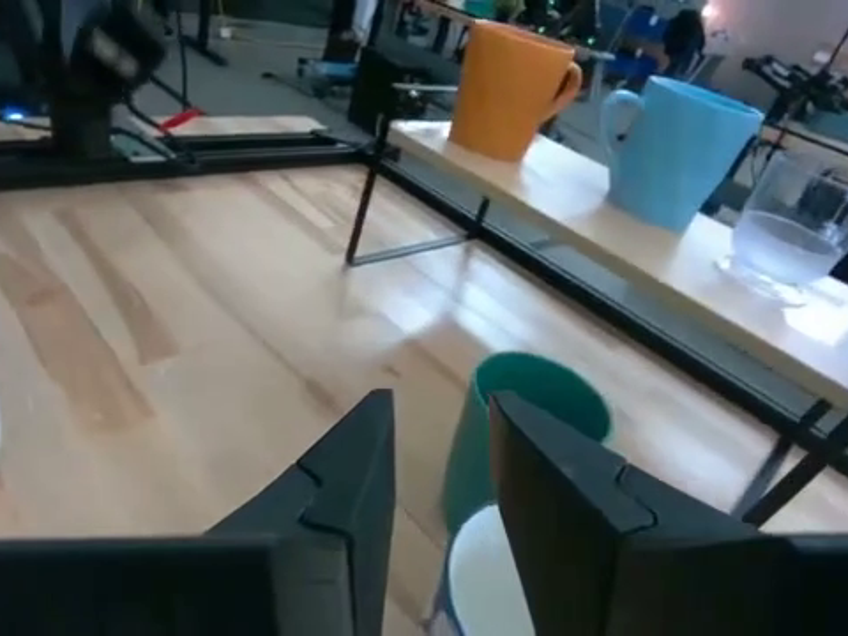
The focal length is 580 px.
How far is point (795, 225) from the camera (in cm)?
37.8
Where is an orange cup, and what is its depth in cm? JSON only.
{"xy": [520, 78], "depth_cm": 45.6}
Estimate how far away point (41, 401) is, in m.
0.347
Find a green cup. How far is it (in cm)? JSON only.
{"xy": [548, 386], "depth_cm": 34.2}
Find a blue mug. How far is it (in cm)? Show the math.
Location: (693, 129)
Endpoints: (602, 116), (724, 177)
Size in the image = sqrt((724 - 602)**2 + (177 - 116)**2) = 136 px
Physical size ~ 10.3 cm
Distance = focal length * physical size / size in the image = 580 * 10.3 / 136 = 43.9 cm
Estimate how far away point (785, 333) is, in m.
0.350
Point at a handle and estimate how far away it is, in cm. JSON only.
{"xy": [622, 98], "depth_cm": 43.8}
